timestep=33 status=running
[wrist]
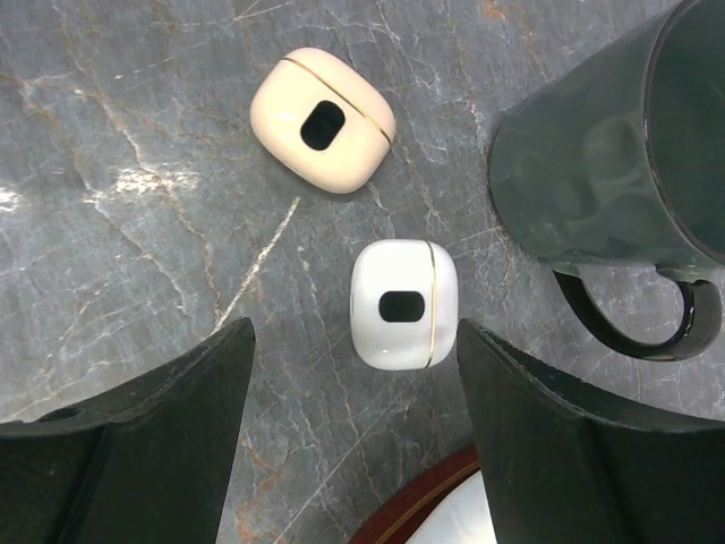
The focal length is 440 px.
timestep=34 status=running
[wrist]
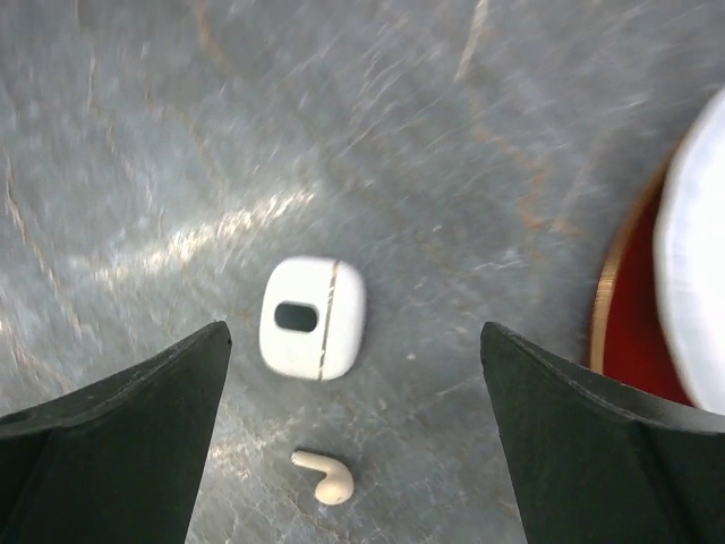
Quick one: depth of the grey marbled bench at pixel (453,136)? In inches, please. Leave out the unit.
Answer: 8.5
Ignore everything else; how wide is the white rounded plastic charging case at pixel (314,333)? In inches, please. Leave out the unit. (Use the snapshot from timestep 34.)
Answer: 1.8
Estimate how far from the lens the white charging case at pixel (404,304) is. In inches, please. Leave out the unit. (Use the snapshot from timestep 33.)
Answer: 6.8
